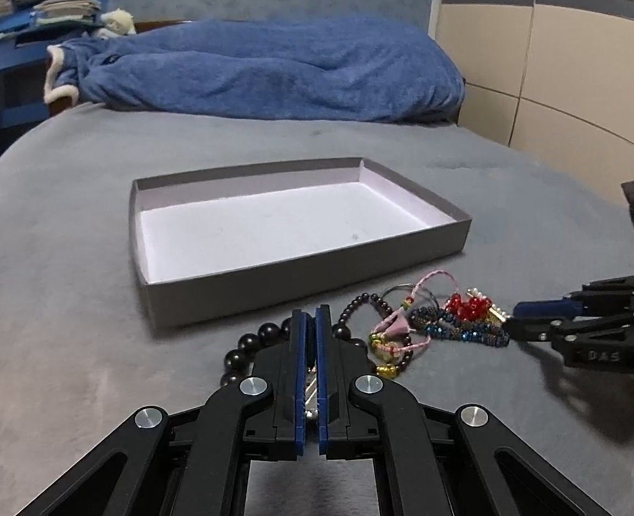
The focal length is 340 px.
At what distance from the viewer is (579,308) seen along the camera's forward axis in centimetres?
18.8

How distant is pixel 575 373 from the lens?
7.38 inches

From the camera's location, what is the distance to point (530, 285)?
285mm

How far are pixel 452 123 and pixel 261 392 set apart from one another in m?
1.27

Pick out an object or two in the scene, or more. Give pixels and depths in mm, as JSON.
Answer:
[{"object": "blue blanket", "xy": [268, 76], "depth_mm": 906}, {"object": "shallow grey box", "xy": [312, 280], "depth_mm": 232}]

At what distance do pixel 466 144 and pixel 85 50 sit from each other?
118.6 cm

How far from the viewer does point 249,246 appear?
29.1 cm

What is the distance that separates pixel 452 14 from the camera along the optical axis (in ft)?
5.08

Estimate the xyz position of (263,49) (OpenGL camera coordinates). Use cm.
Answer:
(-18.3, 70.9, -99.3)

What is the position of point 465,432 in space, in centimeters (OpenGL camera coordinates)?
(3.2, -3.8, -6.2)

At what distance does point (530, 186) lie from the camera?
0.59 m

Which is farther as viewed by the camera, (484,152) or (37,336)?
(484,152)

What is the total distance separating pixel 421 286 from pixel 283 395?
0.665 ft

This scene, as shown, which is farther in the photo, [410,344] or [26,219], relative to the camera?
[26,219]

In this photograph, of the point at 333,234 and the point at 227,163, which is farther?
the point at 227,163

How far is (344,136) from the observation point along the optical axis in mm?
712

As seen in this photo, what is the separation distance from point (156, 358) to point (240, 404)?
0.14m

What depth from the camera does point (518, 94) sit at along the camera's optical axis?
1.30 m
